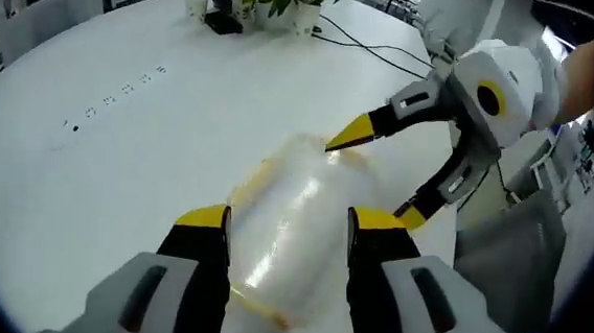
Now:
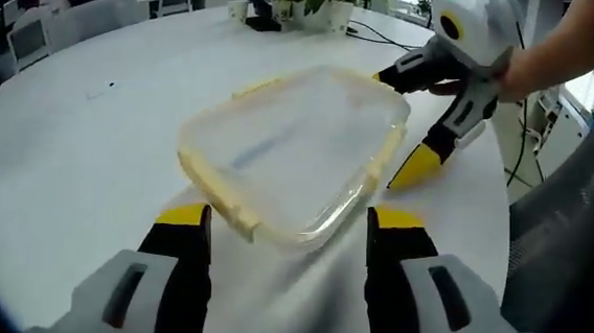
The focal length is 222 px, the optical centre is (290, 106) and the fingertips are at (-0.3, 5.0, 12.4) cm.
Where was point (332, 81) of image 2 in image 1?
[312, 151]
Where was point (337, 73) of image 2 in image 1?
[317, 143]
